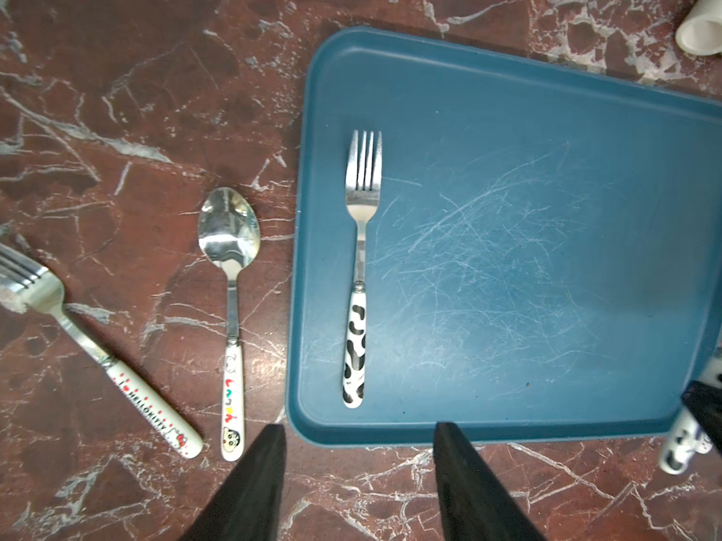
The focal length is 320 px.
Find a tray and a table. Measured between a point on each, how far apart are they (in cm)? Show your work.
Tray: at (544, 96), depth ≈ 23.0 cm
Table: at (102, 121), depth ≈ 19.0 cm
Difference across the image ≈ 29.0 cm
Depth difference = 23.0 - 19.0 = 4.0 cm
Distance = sqrt(difference across the image^2 + depth difference^2) = sqrt(29.0^2 + 4.0^2) = 29.3 cm
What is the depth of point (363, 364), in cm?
22.7
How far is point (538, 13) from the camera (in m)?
0.225
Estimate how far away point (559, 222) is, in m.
0.246
